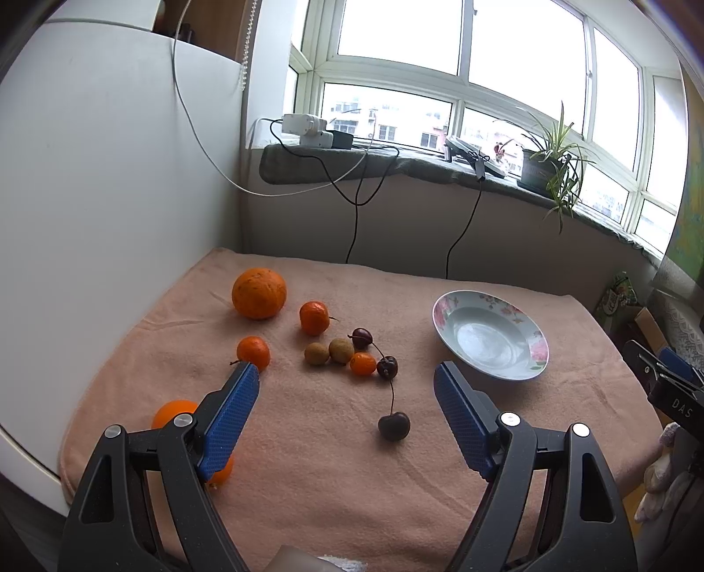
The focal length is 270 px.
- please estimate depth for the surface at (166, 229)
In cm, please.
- 32.3 cm
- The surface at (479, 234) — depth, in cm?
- 57.2 cm
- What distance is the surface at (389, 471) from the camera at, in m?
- 0.188 m
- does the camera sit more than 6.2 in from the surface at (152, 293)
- yes
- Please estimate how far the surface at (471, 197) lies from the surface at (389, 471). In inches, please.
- 21.9 in
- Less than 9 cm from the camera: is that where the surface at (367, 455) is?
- no
